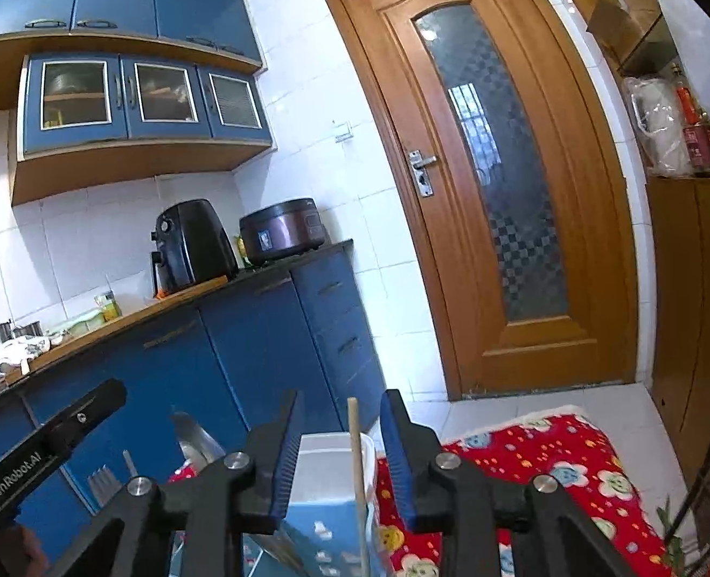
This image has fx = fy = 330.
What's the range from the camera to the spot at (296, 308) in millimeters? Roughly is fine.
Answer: The spot at (296, 308) is at a depth of 1047 mm.
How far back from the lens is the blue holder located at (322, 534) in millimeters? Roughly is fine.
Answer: Seen from the camera, the blue holder located at (322, 534) lies at a depth of 146 mm.
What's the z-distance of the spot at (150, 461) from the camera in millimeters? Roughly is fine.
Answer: Along the camera's viewing axis, the spot at (150, 461) is 526 mm out.
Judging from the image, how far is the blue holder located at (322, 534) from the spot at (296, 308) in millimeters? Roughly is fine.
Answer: The segment joining the blue holder located at (322, 534) and the spot at (296, 308) has a length of 921 mm.
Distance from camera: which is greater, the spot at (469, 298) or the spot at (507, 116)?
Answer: Given the spot at (469, 298) and the spot at (507, 116), the farther one from the lens is the spot at (469, 298).
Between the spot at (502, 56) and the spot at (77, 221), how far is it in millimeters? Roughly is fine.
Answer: Between the spot at (77, 221) and the spot at (502, 56), the distance is 1636 mm.
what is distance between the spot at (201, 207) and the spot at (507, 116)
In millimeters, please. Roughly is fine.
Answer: Taking depth into account, the spot at (201, 207) and the spot at (507, 116) are 1109 mm apart.
